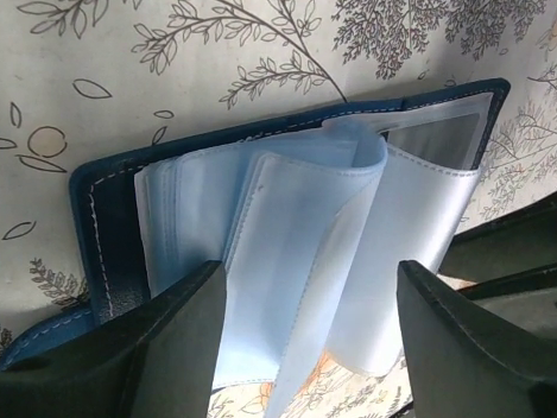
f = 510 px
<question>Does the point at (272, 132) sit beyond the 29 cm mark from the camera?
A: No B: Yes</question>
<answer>A</answer>
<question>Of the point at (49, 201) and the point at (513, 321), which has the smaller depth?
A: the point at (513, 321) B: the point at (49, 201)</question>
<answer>B</answer>
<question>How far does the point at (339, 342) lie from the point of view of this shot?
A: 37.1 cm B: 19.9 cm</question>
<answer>B</answer>
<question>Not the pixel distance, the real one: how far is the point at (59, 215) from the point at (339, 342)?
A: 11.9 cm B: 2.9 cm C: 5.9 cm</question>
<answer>A</answer>
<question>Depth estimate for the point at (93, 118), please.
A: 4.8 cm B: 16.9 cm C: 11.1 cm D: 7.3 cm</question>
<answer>C</answer>
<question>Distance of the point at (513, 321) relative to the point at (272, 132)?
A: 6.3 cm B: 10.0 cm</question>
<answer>B</answer>
